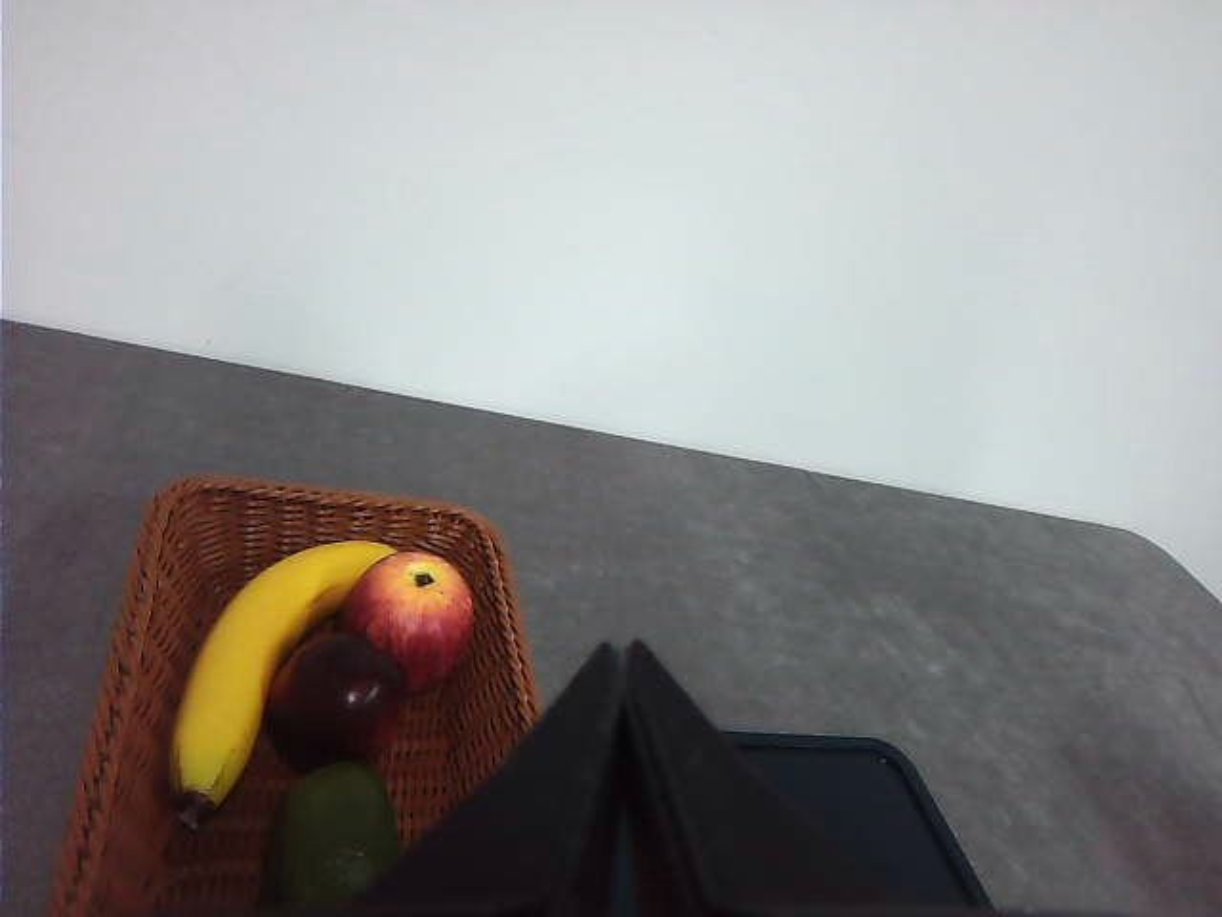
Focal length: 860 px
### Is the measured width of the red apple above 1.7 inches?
yes

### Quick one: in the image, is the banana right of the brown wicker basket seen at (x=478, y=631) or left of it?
left

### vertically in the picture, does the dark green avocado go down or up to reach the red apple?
up

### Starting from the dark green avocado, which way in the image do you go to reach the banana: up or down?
up

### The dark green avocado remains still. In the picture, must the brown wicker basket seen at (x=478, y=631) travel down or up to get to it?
down

